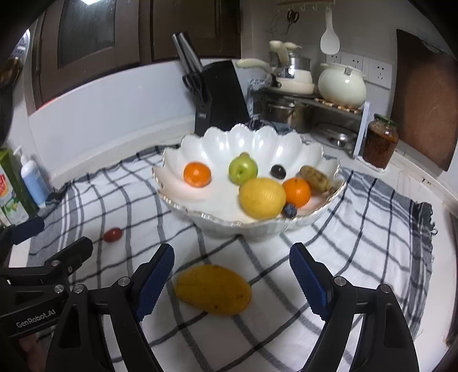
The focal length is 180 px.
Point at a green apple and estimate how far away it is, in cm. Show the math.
Position in the image: (242, 169)
Endpoints: (229, 179), (254, 161)
Span in the image = sqrt((254 - 229)**2 + (179 - 161)**2) = 31 px
Actual span ~ 5.0 cm
Distance from the camera = focal length * actual span / span in the image = 180 * 5.0 / 31 = 29.0 cm
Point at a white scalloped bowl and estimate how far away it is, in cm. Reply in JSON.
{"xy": [200, 143], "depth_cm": 34.2}
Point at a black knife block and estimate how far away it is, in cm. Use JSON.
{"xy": [220, 97], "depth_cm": 42.7}
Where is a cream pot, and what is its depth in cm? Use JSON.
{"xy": [342, 84], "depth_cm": 34.1}
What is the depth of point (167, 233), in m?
0.230
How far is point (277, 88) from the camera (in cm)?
46.9
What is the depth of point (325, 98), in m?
0.419
